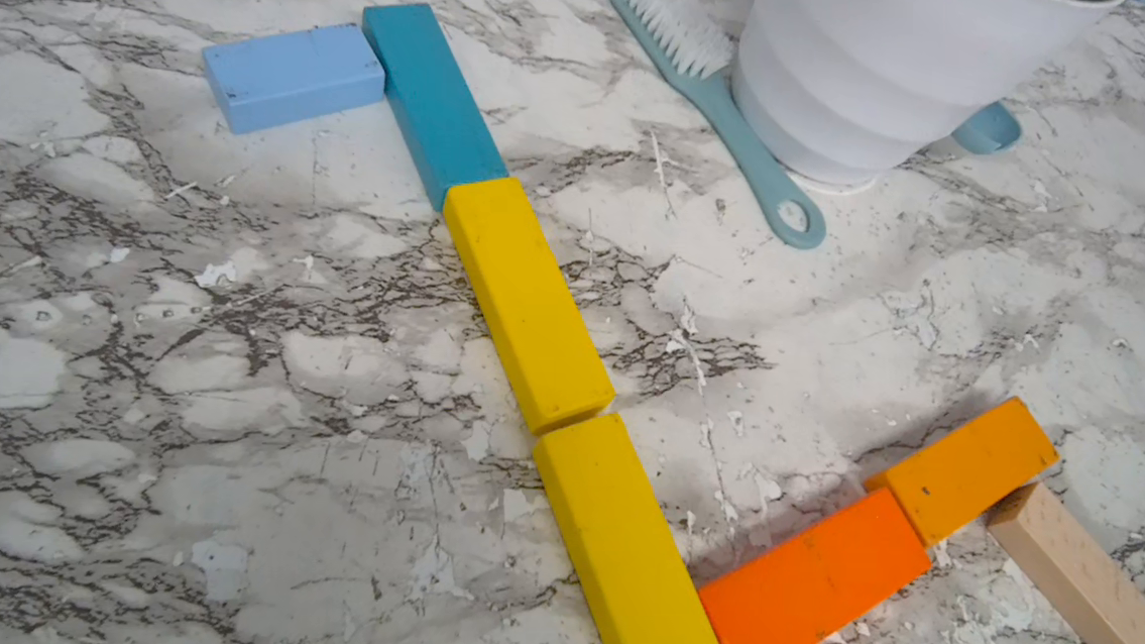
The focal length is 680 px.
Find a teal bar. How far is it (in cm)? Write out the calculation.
Pixel: (432, 104)
Opposite edges: (394, 115), (465, 82)
Apparent size = sqrt((465 - 394)^2 + (115 - 82)^2) = 78 px
True size ≈ 3.2 cm
Depth = focal length * true size / apparent size = 680 * 3.2 / 78 = 27.9 cm
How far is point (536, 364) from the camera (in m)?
0.228
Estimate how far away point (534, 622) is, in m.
0.206
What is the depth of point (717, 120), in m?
0.326
